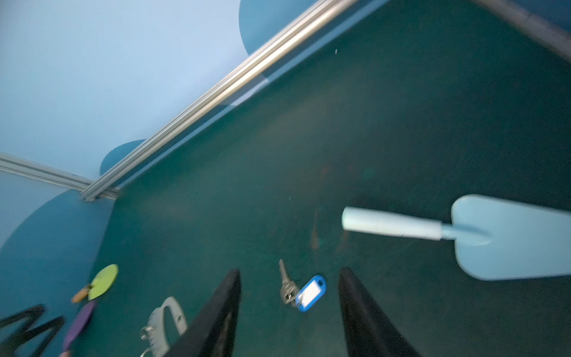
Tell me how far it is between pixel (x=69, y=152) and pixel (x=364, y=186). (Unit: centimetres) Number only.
86.3
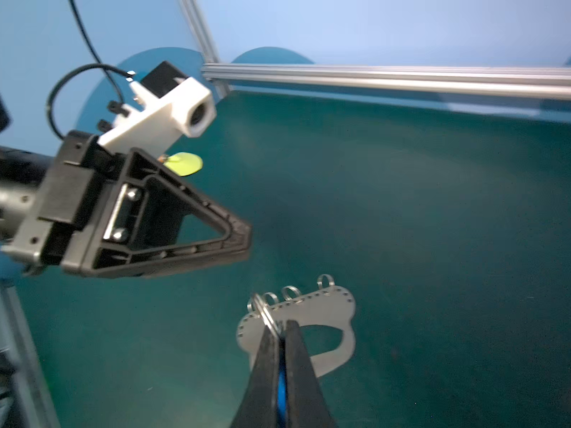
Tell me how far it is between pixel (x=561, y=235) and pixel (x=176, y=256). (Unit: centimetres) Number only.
41.3
